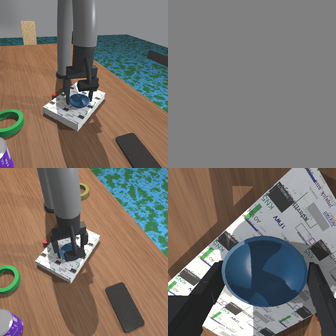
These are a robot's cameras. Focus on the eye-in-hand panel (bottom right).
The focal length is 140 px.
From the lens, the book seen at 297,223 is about 5 inches away.
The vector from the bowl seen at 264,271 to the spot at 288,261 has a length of 1 inch.
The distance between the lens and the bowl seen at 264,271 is 6 inches.
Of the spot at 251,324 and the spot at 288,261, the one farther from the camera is the spot at 251,324.
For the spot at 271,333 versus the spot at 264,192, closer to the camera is the spot at 264,192.
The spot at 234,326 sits 8 inches from the camera.
